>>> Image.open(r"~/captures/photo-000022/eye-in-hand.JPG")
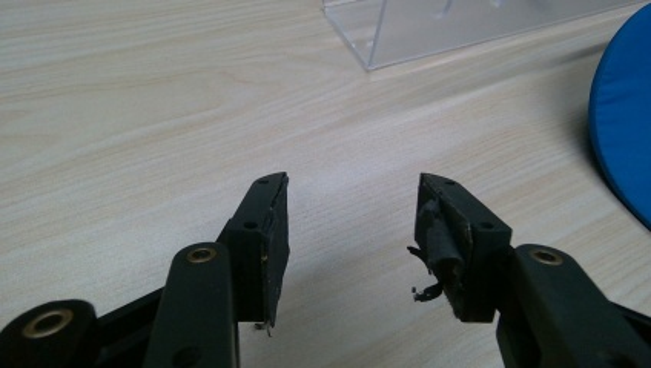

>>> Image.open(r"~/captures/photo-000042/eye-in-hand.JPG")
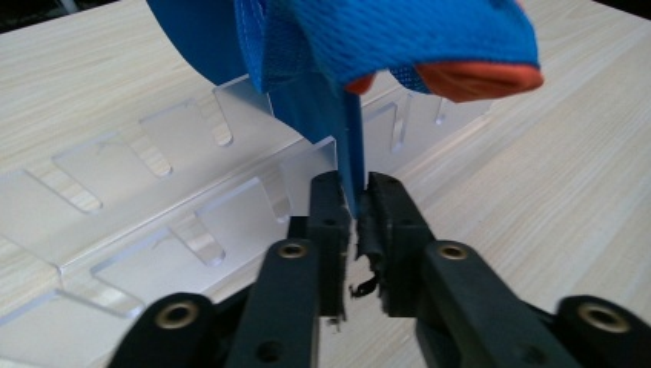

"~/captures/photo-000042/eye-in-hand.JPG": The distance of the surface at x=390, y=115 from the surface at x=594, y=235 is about 0.14 metres.
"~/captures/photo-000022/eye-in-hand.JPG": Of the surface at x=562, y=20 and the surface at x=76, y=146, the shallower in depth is the surface at x=76, y=146.
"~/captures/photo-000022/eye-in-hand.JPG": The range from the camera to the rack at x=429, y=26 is 0.20 metres.
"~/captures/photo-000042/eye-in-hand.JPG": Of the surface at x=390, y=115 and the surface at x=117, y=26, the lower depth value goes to the surface at x=390, y=115.
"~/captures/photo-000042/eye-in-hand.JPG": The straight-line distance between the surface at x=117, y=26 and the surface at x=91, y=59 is 0.06 metres.
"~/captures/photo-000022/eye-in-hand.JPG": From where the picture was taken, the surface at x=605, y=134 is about 0.17 metres away.
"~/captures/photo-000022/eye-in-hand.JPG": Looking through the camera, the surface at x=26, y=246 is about 0.13 metres away.
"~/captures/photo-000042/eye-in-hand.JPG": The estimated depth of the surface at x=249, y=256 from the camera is 0.18 metres.
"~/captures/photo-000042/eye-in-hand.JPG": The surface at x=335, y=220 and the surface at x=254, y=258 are 0.11 metres apart.
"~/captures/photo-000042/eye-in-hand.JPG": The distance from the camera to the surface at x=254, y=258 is 0.19 metres.
